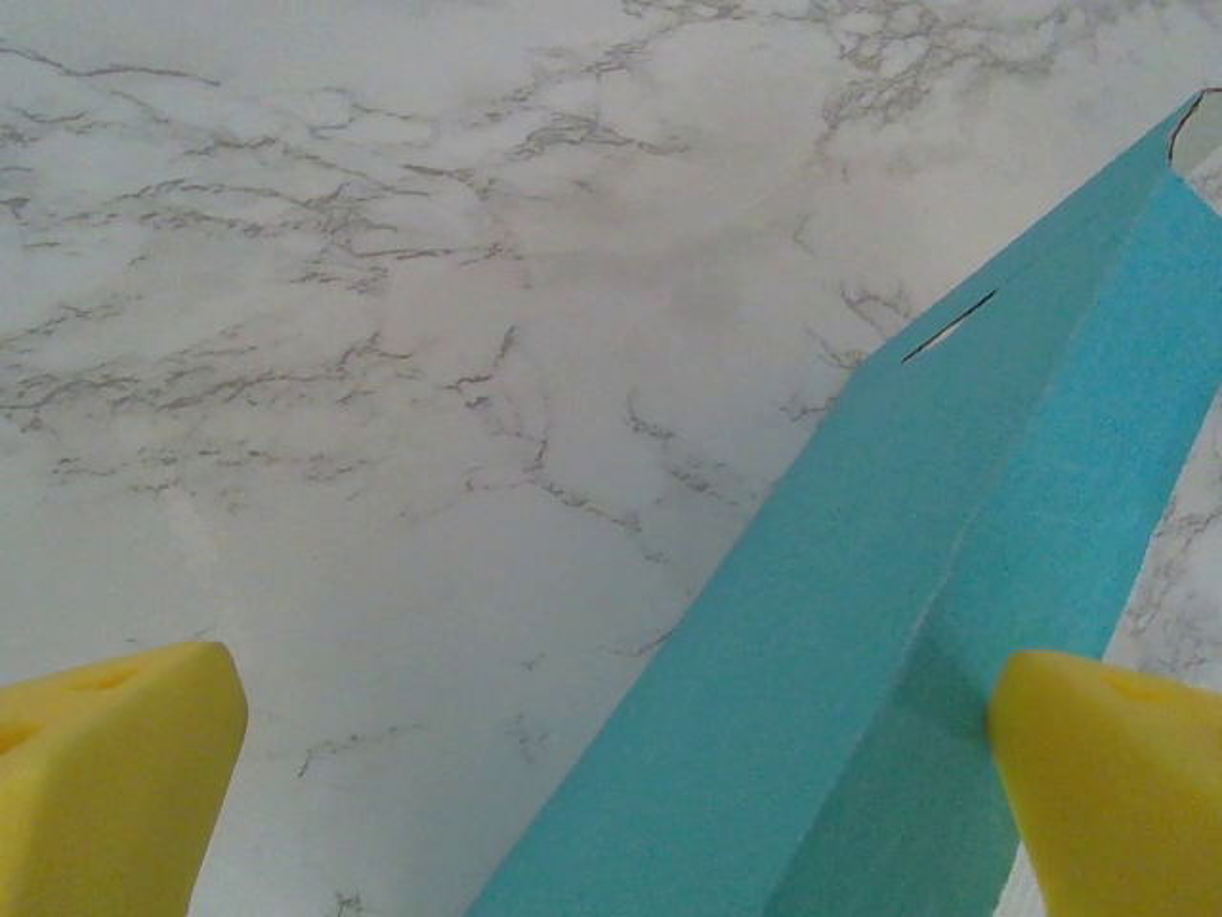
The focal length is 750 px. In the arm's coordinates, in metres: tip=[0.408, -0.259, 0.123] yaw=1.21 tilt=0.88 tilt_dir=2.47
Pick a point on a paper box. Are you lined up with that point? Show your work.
Paper box: at (791, 765)
Going straight down, the gripper lands at: (466, 689)
Gap right in the image ≈ 0.025 m
Gap up in the image ≈ -0.010 m
Image right, in the arm's axes = (cos(yaw), sin(yaw)) = (cos(1.21), sin(1.21)) = (0.353, 0.936)
Image up, in the arm's axes = (-sin(yaw), cos(yaw)) = (-0.936, 0.353)
Move = gap right · image right + gap up · image up = 0.025 · (0.353, 0.936) + (-0.010) · (-0.936, 0.353) = (0.018, 0.020) m
New position = tip + move = (0.408, -0.259) + (0.018, 0.020) = (0.426, -0.239) m
Length of the move = √(0.018² + 0.020²) = 0.027 m
Lined up (within 0.02 m)? 0.027 ≥ 0.02, so no
